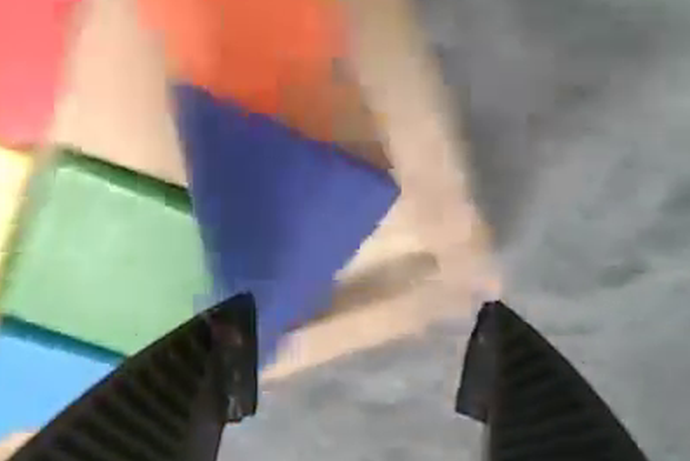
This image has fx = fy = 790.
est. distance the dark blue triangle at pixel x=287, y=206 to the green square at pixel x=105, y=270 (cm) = 3.6
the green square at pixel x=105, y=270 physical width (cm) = 3.6
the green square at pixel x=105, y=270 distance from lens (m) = 0.144
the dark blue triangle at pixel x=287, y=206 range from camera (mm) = 137
